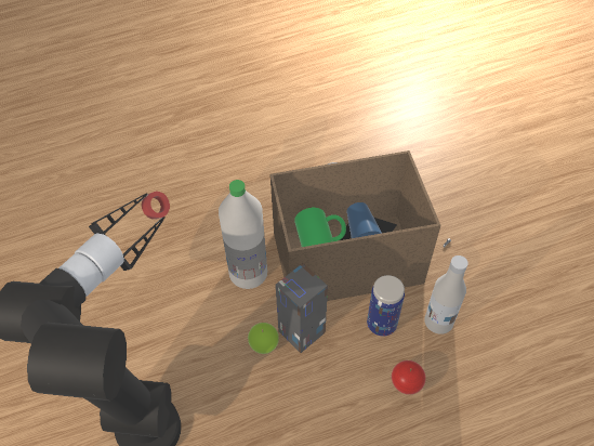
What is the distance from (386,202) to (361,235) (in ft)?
0.536

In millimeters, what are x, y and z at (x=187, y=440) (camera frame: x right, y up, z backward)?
(-213, -423, -1276)

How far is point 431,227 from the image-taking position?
1.302m

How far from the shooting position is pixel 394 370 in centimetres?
131.2

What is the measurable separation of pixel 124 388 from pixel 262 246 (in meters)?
0.479

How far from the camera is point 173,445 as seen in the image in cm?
125.6

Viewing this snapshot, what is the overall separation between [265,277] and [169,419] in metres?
0.382

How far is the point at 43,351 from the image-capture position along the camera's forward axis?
0.848m

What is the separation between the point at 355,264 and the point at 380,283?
7.3cm

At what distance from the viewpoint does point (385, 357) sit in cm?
137.7

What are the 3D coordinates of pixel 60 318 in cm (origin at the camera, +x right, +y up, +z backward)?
(-34.4, -13.9, -93.6)

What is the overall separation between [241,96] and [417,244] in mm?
748

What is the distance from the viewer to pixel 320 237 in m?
1.412

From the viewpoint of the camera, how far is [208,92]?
1852 mm

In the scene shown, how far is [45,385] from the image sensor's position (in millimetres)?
854

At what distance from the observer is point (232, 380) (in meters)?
1.348

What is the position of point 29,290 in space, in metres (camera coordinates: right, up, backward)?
(-0.422, -0.107, -1.017)
